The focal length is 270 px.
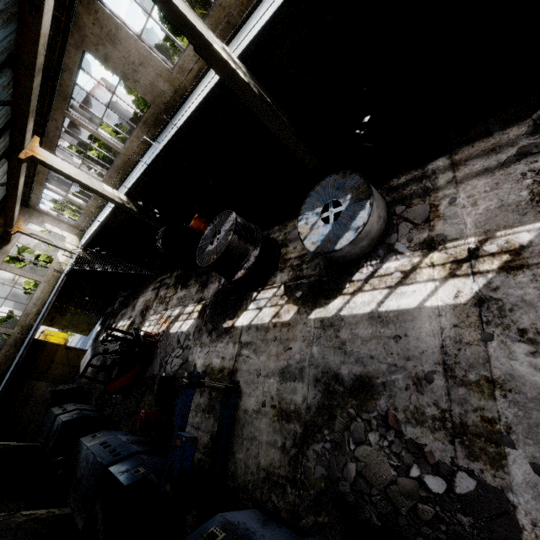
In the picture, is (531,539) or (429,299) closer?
(531,539)

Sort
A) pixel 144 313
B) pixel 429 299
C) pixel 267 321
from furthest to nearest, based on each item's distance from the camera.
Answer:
pixel 144 313, pixel 267 321, pixel 429 299

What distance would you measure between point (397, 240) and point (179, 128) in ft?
26.4

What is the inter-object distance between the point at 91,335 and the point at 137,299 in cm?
1125

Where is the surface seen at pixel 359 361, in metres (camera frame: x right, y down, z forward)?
(1.82, 1.88, 5.53)

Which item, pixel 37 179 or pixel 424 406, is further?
pixel 37 179

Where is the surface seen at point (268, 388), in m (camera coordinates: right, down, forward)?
(-0.03, 3.04, 6.92)

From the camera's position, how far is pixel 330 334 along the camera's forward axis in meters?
6.29

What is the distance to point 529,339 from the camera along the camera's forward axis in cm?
388

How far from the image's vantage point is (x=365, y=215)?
5770 mm

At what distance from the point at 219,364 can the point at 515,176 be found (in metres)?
8.66

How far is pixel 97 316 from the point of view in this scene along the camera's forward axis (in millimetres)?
23188

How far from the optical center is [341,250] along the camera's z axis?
6133 millimetres

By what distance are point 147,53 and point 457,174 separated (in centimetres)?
1091

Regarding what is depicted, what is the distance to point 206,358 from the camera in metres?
9.50

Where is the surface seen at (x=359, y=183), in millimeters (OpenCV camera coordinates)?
(2014, -1957, 6109)

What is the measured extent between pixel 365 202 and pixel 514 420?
4.29m

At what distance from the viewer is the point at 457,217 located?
534cm

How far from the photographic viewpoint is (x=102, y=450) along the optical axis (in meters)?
8.45

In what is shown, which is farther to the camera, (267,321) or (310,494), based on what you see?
(267,321)

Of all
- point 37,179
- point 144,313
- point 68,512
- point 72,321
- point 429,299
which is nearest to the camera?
point 429,299

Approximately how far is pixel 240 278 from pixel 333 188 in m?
4.15

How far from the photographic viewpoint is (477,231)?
4980mm
